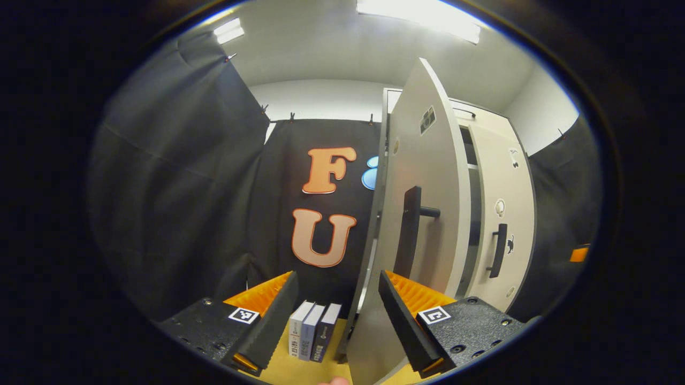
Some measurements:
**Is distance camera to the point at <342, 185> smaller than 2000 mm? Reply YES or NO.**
YES

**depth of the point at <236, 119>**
around 66.4 cm

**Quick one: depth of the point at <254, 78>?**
around 139.8 cm

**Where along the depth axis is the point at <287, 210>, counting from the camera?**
around 88.9 cm

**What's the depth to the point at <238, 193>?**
around 75.2 cm

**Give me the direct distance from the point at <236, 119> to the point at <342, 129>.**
around 64.3 cm

